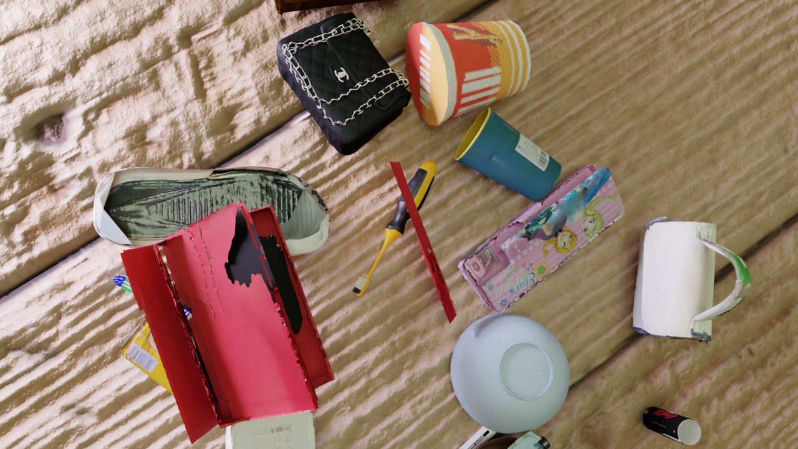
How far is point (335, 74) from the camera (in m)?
0.639
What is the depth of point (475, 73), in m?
0.660
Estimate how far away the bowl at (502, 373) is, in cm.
69.6
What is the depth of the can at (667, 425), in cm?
72.3
